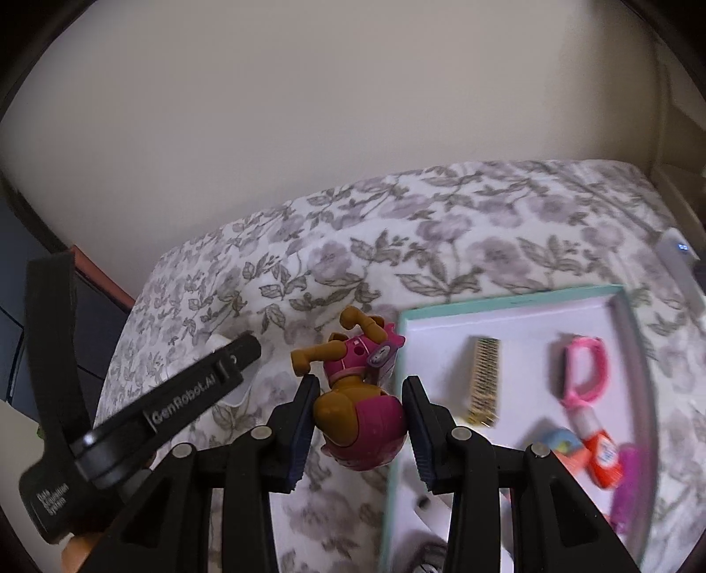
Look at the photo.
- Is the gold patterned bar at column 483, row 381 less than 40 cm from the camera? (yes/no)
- yes
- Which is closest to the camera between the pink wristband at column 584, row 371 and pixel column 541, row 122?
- the pink wristband at column 584, row 371
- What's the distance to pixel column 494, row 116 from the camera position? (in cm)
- 29.5 cm
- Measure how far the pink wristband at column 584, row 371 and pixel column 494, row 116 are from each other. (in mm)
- 371 mm
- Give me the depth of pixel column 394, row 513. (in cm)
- 17.3 cm
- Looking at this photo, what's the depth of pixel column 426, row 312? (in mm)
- 238 mm
